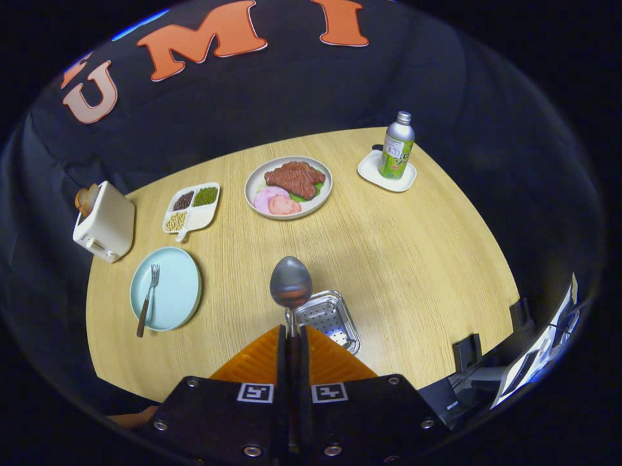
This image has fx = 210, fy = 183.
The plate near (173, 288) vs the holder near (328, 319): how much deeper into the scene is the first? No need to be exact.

2 in

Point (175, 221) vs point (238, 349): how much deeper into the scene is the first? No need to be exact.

6 in

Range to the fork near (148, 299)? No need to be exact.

13 in

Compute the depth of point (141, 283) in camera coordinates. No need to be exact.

14 in

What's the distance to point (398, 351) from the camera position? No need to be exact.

11 in

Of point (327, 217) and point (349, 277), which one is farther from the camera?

point (327, 217)

